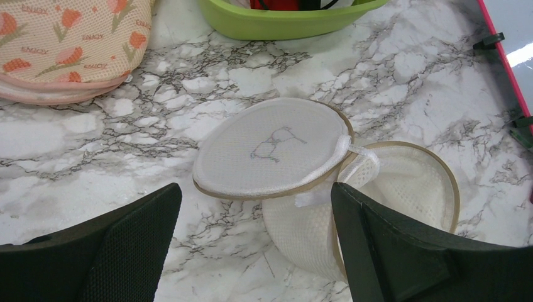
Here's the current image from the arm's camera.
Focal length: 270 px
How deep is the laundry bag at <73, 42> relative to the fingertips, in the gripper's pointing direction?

~19.8 centimeters

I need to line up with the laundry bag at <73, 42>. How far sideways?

left by 20.1 centimeters

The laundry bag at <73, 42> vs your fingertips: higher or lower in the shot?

higher

